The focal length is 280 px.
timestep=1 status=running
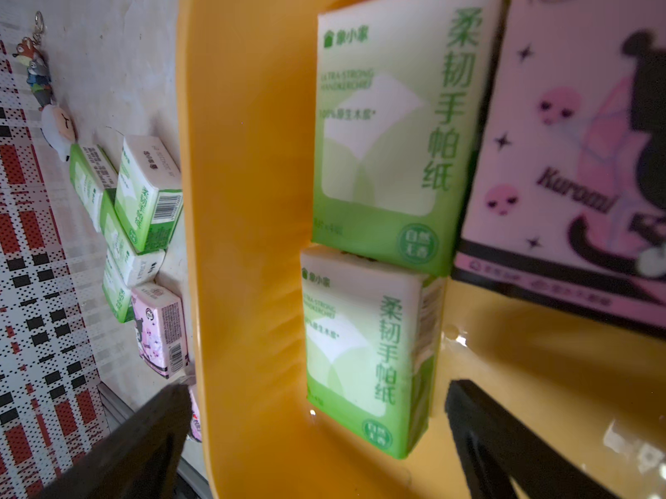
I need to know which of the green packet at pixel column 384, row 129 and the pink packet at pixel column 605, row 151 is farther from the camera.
the green packet
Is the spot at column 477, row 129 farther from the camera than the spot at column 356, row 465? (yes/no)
no
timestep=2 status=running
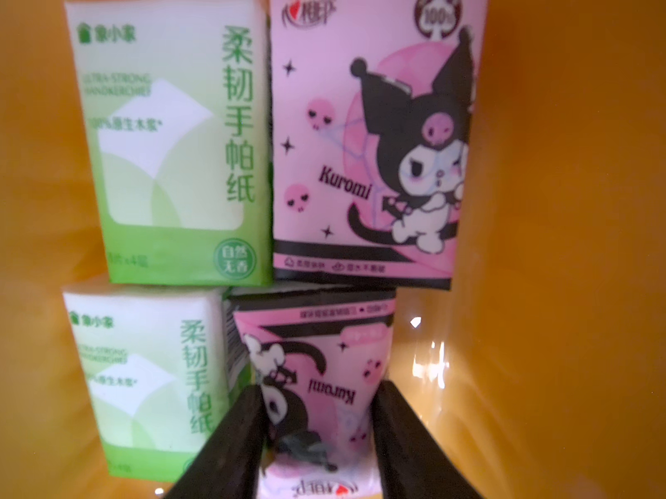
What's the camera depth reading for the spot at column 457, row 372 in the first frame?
122mm
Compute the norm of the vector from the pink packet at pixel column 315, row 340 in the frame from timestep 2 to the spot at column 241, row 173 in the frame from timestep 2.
47mm
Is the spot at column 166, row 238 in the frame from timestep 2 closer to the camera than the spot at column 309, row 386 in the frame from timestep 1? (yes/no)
yes
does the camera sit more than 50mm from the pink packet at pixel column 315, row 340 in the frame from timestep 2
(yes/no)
yes
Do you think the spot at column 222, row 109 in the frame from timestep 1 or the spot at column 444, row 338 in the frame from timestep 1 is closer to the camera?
the spot at column 222, row 109 in the frame from timestep 1
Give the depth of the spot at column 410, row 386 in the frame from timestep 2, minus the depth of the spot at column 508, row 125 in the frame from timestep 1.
53mm
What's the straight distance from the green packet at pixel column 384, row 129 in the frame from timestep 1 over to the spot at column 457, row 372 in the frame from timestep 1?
96mm
